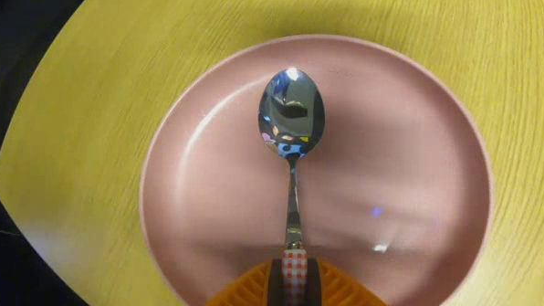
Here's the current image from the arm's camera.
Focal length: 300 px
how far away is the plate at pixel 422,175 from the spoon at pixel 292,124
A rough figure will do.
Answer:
I'd say 8 cm.
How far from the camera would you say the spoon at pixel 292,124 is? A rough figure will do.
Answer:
The depth is 17 cm.
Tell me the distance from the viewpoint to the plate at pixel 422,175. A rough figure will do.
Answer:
Estimated at 15 cm.
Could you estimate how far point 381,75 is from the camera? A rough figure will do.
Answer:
It's about 17 cm away.
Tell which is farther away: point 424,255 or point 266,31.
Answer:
The farther one is point 266,31.
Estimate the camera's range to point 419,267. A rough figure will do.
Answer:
I'd say 14 cm.
